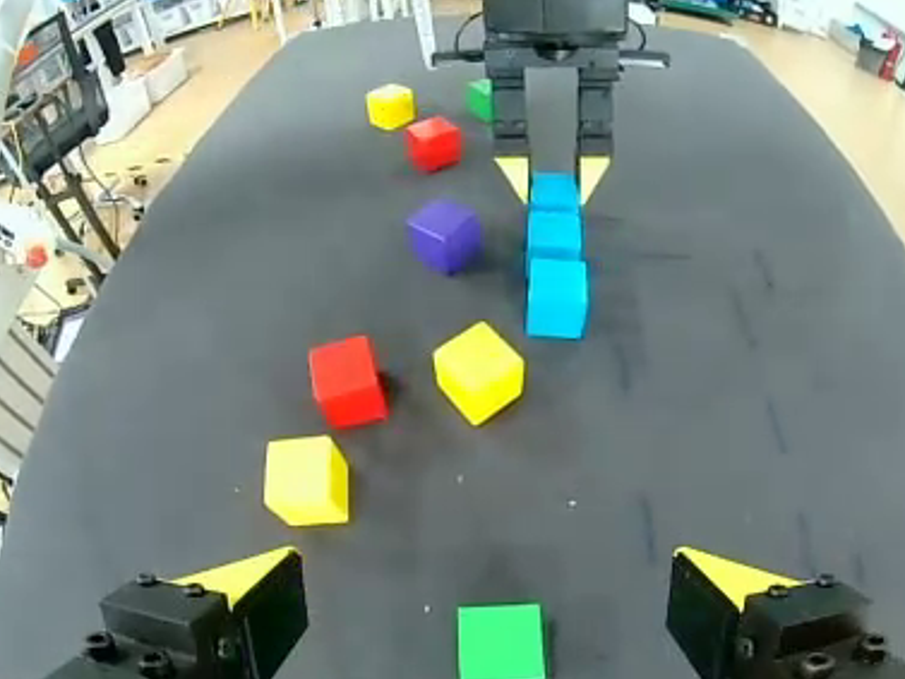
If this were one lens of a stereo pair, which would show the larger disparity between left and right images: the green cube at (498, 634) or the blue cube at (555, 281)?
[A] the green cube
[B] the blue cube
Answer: A
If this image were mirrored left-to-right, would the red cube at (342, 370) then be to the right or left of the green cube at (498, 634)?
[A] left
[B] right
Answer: B
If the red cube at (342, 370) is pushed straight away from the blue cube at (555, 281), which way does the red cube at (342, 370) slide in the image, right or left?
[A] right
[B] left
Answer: B
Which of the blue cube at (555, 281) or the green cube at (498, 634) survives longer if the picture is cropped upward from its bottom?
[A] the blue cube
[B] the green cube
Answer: A
